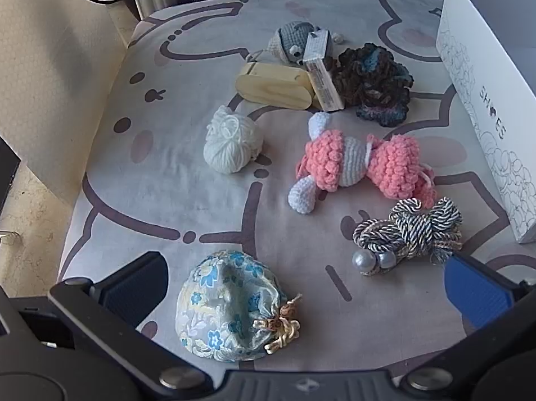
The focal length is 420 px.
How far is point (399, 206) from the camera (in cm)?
34.7
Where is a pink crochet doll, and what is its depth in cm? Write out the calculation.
Pixel: (352, 164)
Endpoints: (299, 163), (419, 157)
Span in pixels = sqrt((419 - 299)**2 + (163 - 157)**2) = 120 px
True span ~ 11.1 cm
Depth = focal length * true span / span in pixels = 420 * 11.1 / 120 = 38.9 cm
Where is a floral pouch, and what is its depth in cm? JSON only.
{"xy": [226, 305], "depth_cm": 29.9}
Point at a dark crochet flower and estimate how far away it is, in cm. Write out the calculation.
Pixel: (375, 83)
Endpoints: (331, 68), (410, 96)
Span in pixels = sqrt((410 - 331)**2 + (96 - 68)**2) = 84 px
True span ~ 9.1 cm
Depth = focal length * true span / span in pixels = 420 * 9.1 / 84 = 45.5 cm
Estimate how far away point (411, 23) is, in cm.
57.8
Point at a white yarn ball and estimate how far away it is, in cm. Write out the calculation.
Pixel: (232, 142)
Endpoints: (219, 172), (244, 115)
Span in pixels = sqrt((244 - 219)**2 + (172 - 115)**2) = 62 px
True span ~ 6.1 cm
Depth = focal length * true span / span in pixels = 420 * 6.1 / 62 = 41.3 cm
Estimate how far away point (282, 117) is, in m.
0.463
